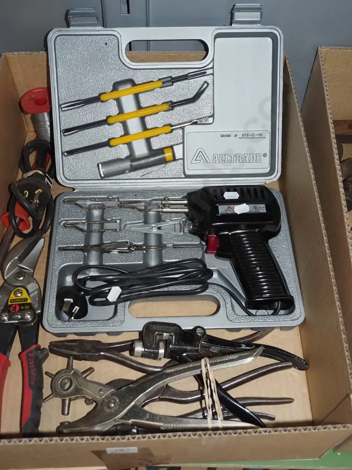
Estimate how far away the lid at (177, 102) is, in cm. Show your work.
Opposite edges: (50, 96), (282, 96)
Physical size ≈ 28.0 cm
Apparent size = 282 - 50 = 232 px
Focal length ≈ 520 px
Distance = focal length * physical size / apparent size = 520 * 28.0 / 232 = 62.8 cm
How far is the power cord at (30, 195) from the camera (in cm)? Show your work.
Opposite edges: (30, 140), (30, 236)
Physical size ≈ 12.4 cm
Apparent size = 236 - 140 = 96 px
Distance = focal length * physical size / apparent size = 520 * 12.4 / 96 = 67.2 cm
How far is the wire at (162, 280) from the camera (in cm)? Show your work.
Opposite edges: (72, 280), (230, 289)
Physical size ≈ 17.1 cm
Apparent size = sqrt((230 - 72)^2 + (289 - 280)^2) = 158 px
Distance = focal length * physical size / apparent size = 520 * 17.1 / 158 = 56.3 cm
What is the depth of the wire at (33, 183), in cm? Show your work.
Opposite edges: (36, 139), (27, 238)
Physical size ≈ 12.9 cm
Apparent size = sqrt((36 - 27)^2 + (238 - 139)^2) = 99 px
Distance = focal length * physical size / apparent size = 520 * 12.9 / 99 = 67.8 cm
